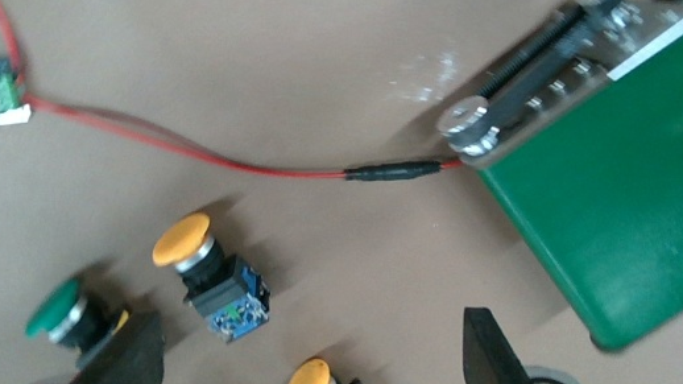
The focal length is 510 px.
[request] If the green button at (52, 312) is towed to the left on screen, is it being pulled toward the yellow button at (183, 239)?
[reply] no
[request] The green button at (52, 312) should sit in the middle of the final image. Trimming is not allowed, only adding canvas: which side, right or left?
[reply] left
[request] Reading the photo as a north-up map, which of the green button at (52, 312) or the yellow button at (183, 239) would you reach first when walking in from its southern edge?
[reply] the green button
